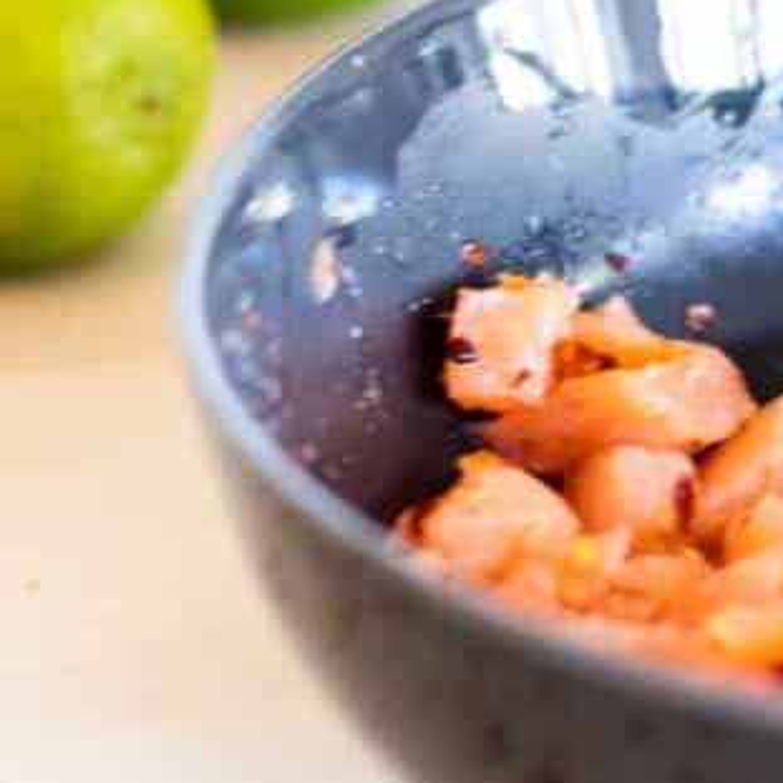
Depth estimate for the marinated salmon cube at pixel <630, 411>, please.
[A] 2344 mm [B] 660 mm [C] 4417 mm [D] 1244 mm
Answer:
B
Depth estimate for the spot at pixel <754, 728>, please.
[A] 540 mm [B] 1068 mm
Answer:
A
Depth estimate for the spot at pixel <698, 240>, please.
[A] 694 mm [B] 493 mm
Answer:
A
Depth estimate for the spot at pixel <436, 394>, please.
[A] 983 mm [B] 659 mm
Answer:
B
